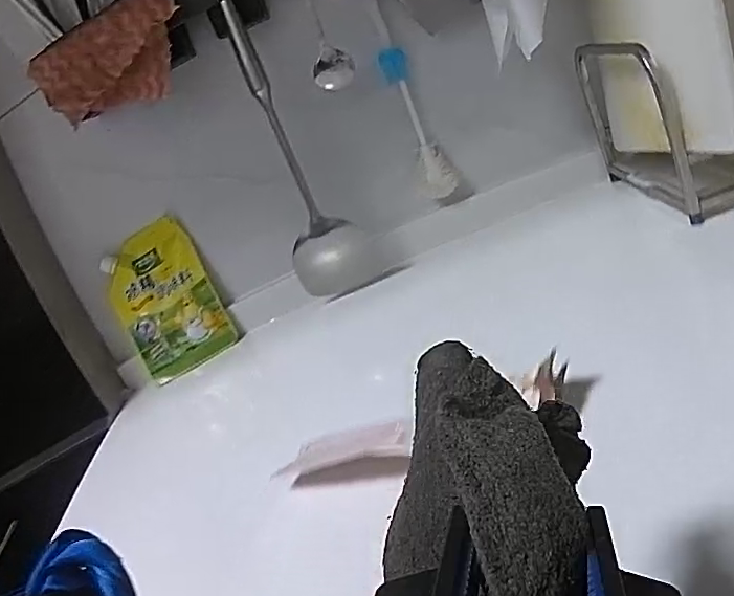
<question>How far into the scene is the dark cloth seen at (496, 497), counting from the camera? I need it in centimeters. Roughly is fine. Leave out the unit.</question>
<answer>11</answer>
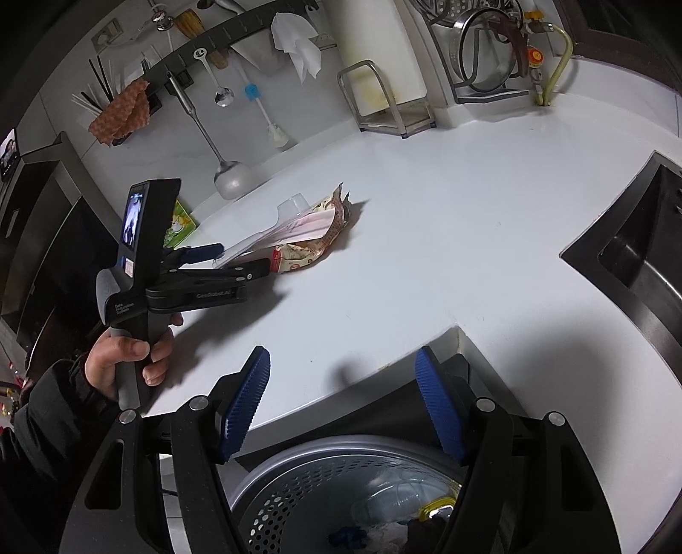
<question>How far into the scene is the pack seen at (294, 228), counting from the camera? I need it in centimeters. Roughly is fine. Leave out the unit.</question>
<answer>24</answer>
